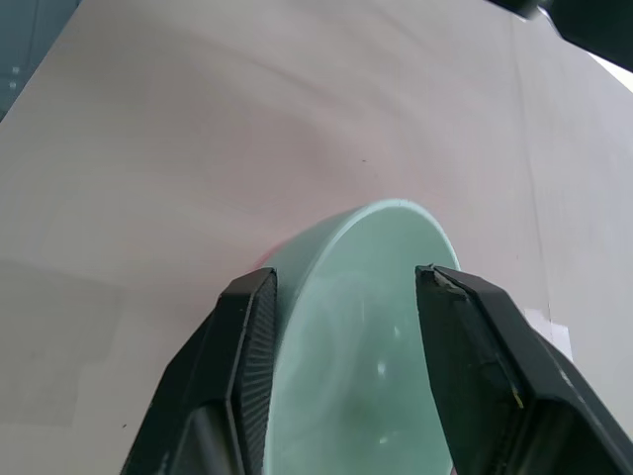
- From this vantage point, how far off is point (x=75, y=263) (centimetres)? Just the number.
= 16.9
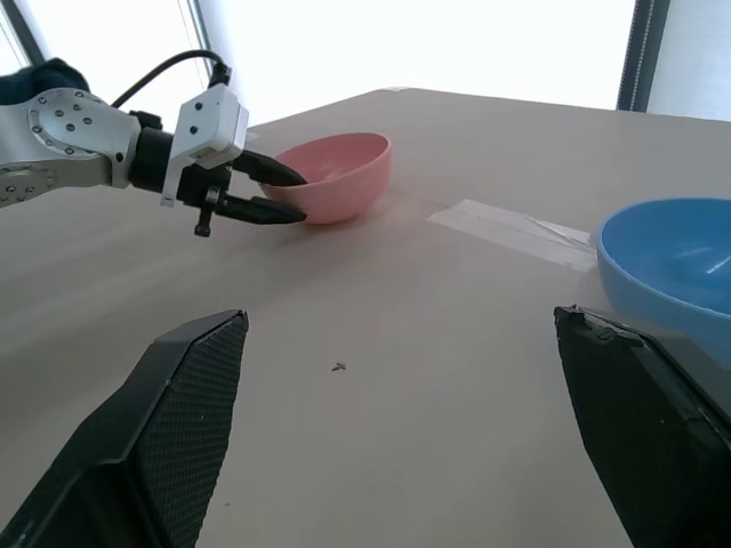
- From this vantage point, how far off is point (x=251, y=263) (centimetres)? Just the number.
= 38.2
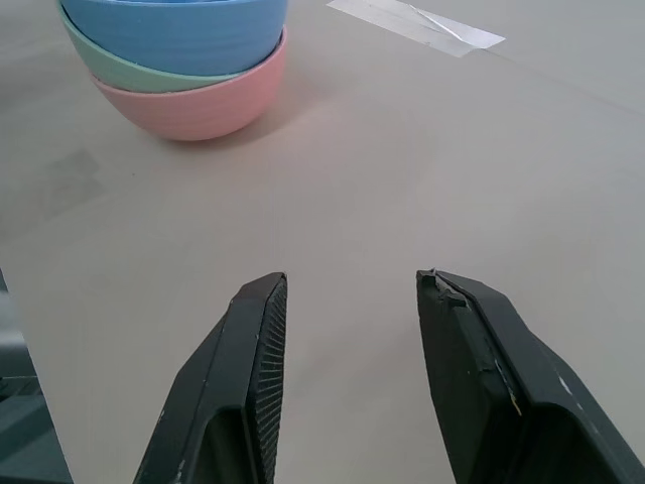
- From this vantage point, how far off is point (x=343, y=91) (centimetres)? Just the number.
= 32.1
